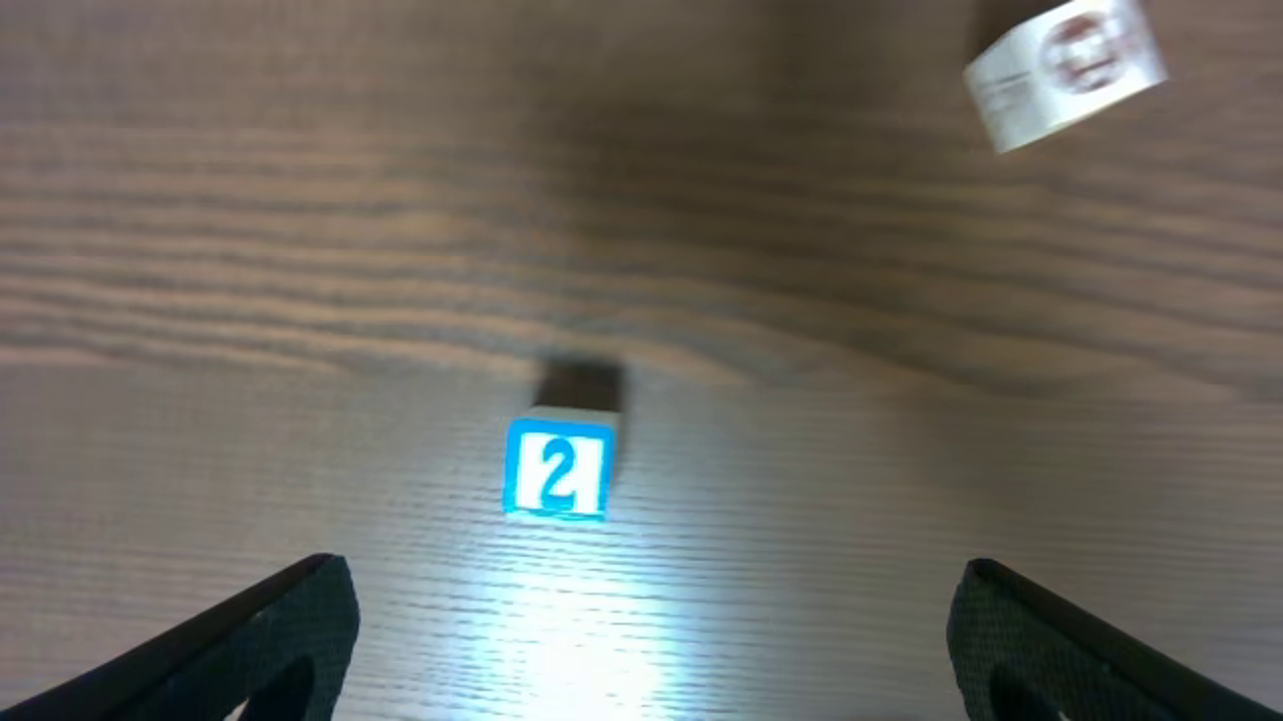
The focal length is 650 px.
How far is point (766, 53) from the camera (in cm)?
21.3
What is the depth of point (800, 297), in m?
0.216
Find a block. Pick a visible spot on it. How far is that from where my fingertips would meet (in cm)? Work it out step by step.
Where the fingertips would meet: pixel (640, 592), depth ≈ 9.5 cm
Block: pixel (558, 467), depth ≈ 18.8 cm
Forward = object depth − fingertip depth = 18.8 − 9.5 = 9.3 cm
Right of the fingertips ≈ -2.5 cm
Down from the fingertips ≈ -0.3 cm
Straight-line distance = √(forward² + right² + down²) = √(9.3² + (-2.5)² + (-0.3)²) = 9.6 cm
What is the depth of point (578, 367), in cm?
21.8
